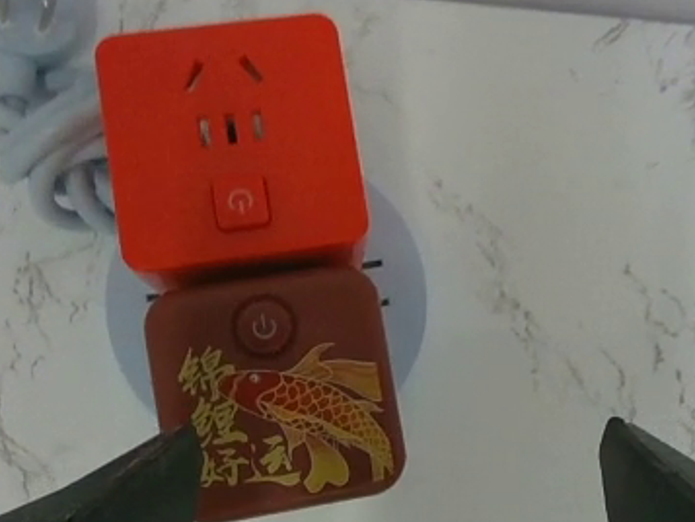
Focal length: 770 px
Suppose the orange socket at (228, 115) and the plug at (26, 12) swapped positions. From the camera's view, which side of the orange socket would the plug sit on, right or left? right
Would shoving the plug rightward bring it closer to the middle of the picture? yes
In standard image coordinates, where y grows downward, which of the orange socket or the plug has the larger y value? the orange socket
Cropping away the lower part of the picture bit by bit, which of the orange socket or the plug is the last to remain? the plug
